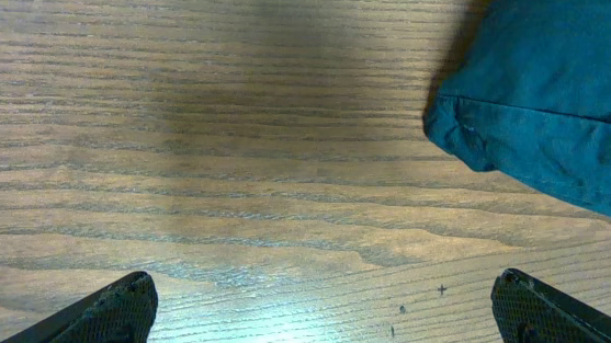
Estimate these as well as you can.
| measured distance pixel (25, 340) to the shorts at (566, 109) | 20.2 centimetres |
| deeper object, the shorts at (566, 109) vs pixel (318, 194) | Pixel (318, 194) |
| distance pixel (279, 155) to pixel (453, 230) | 11.6 centimetres |
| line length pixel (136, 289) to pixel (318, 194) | 12.2 centimetres |
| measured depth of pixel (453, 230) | 21.4 centimetres |
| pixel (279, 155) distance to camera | 20.3 centimetres |
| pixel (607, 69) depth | 15.1 centimetres |
